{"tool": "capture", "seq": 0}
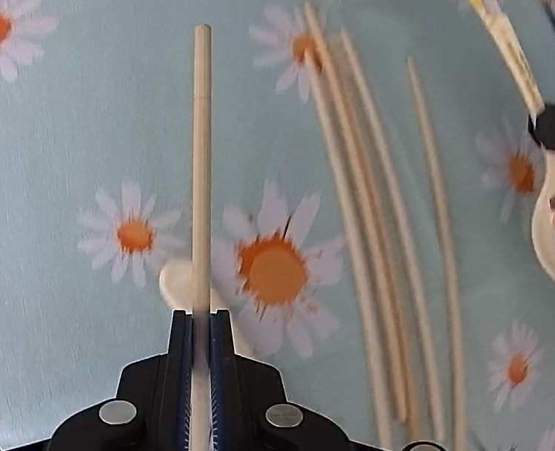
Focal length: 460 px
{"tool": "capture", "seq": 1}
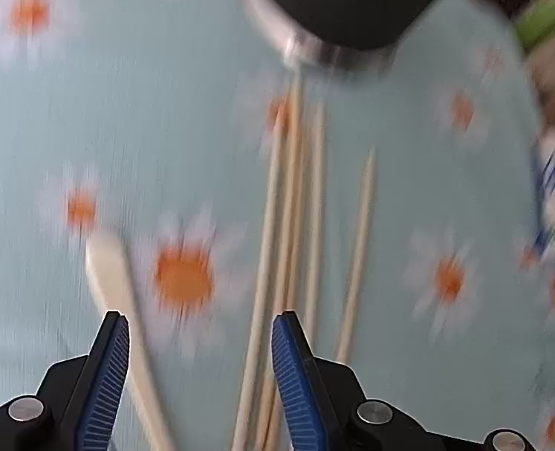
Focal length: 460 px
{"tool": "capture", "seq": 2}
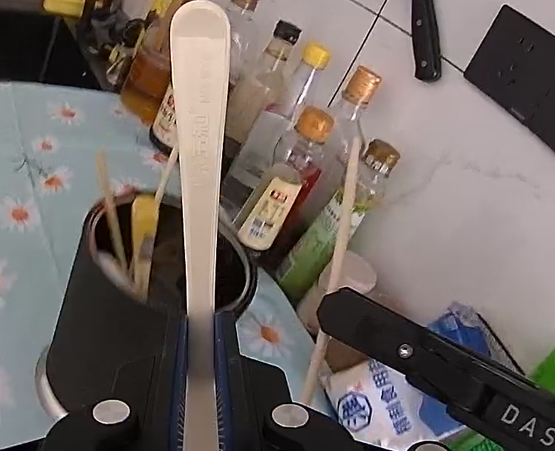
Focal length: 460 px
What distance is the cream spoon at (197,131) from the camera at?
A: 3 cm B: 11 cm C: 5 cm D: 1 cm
B
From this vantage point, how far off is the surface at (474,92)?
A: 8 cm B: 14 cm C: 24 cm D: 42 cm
D
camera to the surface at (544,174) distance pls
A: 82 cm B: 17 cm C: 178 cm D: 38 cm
D
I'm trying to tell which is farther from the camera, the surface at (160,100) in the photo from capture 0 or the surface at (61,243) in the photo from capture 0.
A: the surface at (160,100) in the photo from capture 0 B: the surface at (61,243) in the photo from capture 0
A
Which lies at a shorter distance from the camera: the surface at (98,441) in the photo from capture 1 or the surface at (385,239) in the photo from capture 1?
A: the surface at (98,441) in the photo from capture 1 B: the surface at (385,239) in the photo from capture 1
A
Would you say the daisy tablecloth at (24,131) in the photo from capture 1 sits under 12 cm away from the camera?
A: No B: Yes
A
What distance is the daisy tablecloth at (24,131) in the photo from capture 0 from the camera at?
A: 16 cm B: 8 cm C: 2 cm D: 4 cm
A
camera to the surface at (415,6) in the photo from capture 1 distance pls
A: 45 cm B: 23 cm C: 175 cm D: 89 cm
B
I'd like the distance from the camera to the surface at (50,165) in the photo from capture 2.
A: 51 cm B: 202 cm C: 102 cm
A
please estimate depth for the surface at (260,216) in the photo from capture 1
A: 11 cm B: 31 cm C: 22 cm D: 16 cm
C
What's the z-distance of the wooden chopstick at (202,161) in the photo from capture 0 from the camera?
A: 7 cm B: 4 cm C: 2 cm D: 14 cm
D
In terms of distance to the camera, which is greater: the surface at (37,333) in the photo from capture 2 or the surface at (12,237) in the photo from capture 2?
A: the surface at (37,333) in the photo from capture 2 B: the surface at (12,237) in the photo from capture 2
B
